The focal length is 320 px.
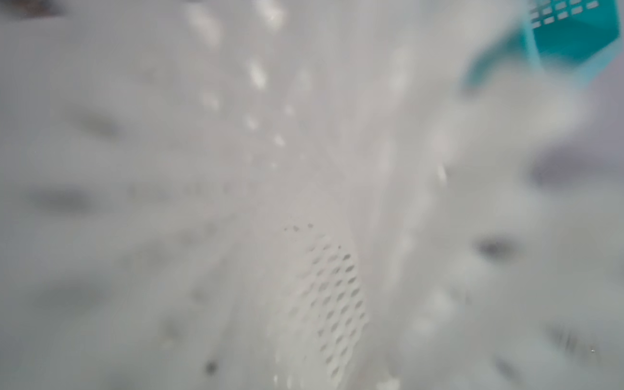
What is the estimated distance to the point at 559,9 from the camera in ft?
1.164

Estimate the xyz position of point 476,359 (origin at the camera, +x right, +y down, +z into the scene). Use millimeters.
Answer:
(41, 38, 85)

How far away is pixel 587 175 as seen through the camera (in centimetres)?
46.4

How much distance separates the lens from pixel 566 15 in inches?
13.90

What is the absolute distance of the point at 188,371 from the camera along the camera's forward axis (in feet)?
0.255

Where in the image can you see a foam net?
(328, 299)

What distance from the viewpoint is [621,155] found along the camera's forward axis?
435 millimetres

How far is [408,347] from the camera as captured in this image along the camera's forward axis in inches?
3.35

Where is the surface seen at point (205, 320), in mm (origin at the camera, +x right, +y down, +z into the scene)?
(-29, 31, 92)

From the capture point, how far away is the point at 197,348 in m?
0.097

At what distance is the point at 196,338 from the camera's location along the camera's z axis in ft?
0.293
